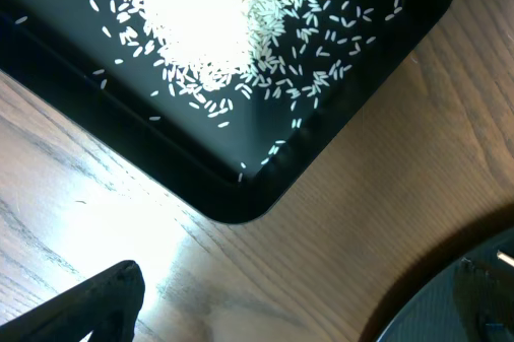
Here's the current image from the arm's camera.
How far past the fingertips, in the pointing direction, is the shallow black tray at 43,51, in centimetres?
11.3 centimetres.
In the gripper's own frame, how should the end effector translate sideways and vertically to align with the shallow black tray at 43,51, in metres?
0.138 metres left, then 0.047 metres up.
